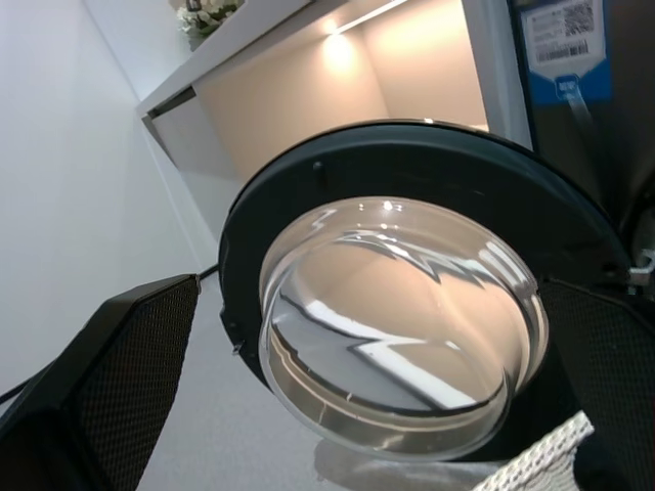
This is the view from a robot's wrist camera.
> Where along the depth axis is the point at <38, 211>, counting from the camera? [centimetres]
136.8 cm
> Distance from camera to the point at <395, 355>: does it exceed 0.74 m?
nope
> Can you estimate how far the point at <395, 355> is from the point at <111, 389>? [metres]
0.347 m
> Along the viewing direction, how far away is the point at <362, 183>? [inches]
12.9 in
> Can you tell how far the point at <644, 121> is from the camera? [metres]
0.283 m
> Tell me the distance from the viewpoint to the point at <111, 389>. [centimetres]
7.1 cm
